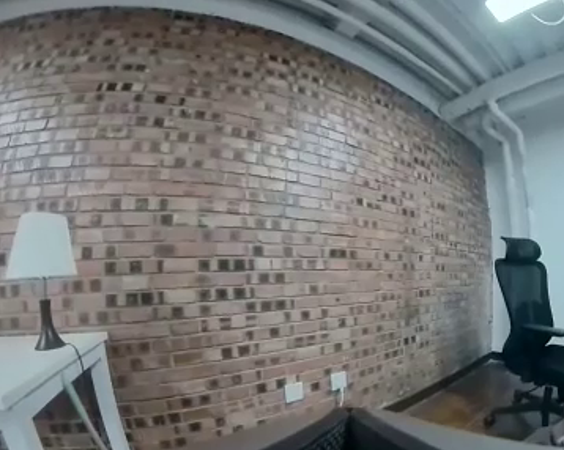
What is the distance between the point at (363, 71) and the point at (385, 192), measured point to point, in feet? 3.0
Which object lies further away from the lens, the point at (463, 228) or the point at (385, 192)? point at (463, 228)
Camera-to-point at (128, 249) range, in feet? 2.9
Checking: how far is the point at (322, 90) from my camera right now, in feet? 4.5
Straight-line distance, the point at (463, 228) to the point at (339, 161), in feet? 4.3
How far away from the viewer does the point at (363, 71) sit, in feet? 5.1
